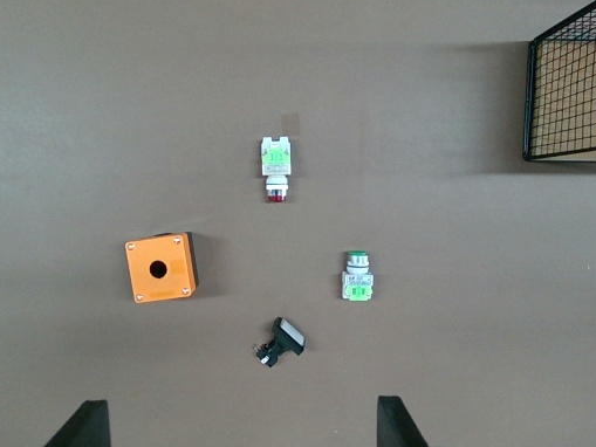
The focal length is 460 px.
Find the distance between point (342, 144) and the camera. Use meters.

0.612 meters

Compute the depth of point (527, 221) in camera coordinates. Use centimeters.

63.3 centimeters

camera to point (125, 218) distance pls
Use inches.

23.7 inches

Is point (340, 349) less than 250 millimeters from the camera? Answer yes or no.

no

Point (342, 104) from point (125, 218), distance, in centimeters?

32.7 centimeters

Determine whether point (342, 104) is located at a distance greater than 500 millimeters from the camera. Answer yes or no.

yes

